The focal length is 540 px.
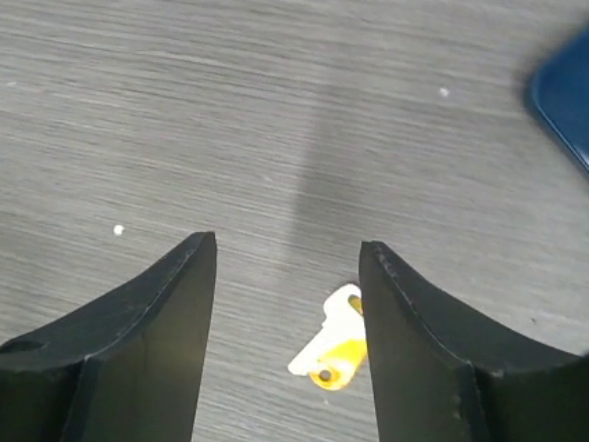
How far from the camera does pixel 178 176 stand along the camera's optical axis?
267mm

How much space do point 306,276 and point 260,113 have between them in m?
0.08

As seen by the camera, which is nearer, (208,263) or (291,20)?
(208,263)

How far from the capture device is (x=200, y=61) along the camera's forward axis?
25.9 cm

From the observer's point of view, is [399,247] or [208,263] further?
[399,247]

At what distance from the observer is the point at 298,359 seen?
0.869 ft

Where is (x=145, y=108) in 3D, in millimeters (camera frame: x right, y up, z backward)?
(-74, 56, -266)

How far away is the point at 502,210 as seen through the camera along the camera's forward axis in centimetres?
24.3

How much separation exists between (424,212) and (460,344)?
177 mm

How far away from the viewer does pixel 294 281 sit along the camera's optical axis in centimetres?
26.2

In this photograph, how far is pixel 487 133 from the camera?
240mm

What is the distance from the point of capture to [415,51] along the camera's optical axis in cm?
24.2

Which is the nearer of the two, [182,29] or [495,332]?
[495,332]

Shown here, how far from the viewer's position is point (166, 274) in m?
0.11

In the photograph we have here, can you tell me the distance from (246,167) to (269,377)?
0.338ft

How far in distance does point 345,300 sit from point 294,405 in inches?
2.32

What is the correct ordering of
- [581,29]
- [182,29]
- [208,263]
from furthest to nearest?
[182,29] > [581,29] > [208,263]

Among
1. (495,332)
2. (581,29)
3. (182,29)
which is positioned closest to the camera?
(495,332)

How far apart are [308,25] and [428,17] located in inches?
2.17

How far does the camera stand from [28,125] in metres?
0.28

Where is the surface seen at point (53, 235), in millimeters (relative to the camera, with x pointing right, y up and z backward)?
(-126, -7, -281)

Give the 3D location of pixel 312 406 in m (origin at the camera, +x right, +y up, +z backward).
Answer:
(0.009, -0.089, -0.267)

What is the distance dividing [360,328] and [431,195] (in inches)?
2.73
